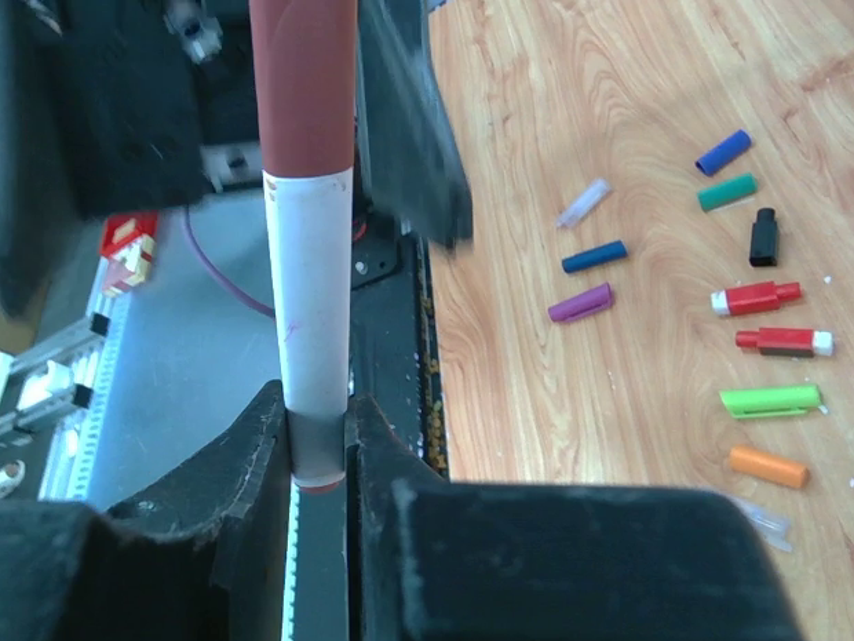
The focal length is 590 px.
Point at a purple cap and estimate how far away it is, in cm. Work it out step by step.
Location: (591, 302)
Opposite edges: (552, 319), (612, 293)
Apparent size = √((612 - 552)² + (319 - 293)²) = 65 px
Real size ≈ 4.1 cm
Depth = focal length × real size / apparent size = 590 × 4.1 / 65 = 37.2 cm
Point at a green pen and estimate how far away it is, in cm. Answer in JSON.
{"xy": [785, 400], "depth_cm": 29.4}
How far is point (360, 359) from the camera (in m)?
0.504
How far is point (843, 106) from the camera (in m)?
0.341
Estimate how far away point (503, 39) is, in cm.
55.8
